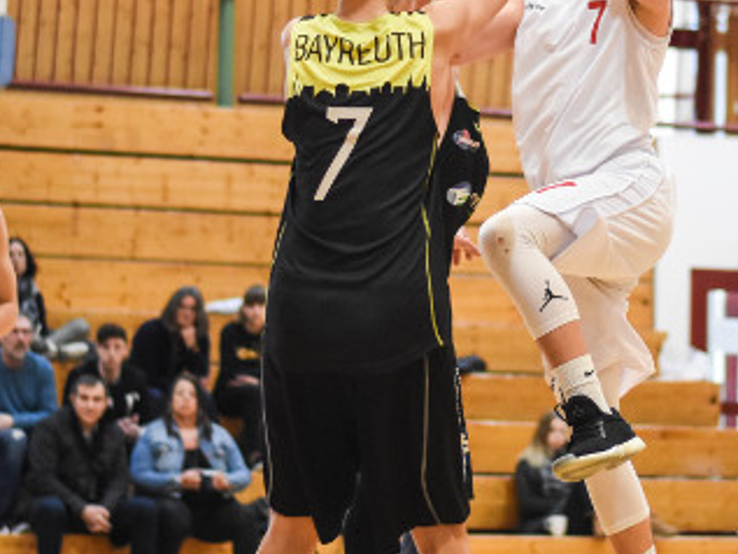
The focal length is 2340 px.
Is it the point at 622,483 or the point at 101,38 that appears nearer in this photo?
the point at 622,483

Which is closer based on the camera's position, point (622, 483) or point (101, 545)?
point (622, 483)

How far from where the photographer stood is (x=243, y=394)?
43.4ft

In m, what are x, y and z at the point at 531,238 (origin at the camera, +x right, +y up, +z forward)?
(0.36, 0.08, 5.20)

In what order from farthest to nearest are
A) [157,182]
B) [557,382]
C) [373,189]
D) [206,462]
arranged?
[157,182], [206,462], [557,382], [373,189]

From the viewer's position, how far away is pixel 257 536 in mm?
12447

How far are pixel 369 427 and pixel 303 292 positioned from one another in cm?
28

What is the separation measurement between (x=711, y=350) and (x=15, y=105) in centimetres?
509

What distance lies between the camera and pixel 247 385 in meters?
13.2

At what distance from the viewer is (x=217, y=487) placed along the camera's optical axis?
1230 cm

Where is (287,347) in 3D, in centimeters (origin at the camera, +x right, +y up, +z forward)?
(-15, -13, 435)

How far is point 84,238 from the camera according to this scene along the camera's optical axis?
14.6m

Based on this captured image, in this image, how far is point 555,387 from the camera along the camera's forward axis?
5.19 metres

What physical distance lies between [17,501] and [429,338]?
8448mm

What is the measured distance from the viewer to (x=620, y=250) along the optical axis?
17.6 ft

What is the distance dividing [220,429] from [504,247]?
7494 millimetres

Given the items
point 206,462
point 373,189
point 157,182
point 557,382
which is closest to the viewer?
point 373,189

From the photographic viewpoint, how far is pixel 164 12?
16376mm

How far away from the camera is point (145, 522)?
12246 millimetres

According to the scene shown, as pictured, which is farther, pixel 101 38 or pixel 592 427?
pixel 101 38

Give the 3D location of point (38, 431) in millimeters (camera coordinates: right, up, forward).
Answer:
(-1682, -787, 12224)

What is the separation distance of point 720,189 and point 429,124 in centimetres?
1202

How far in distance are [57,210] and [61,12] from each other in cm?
205
